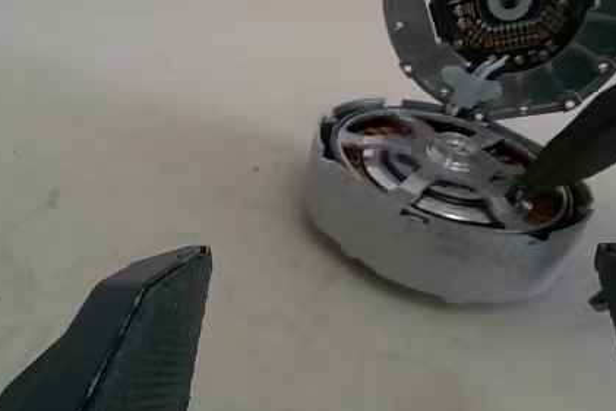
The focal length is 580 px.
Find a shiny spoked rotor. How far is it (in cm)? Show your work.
Location: (447, 166)
Edge pixels: (334, 143), (567, 192)
Size in pixels = √((567 - 334)² + (192 - 143)²) = 238 px
Real size ≈ 8.1 cm
Depth = focal length · real size / size in pixels = 580 · 8.1 / 238 = 19.7 cm
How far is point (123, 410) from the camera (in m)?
0.07
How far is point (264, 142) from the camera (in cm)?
25.2
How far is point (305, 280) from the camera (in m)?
0.18
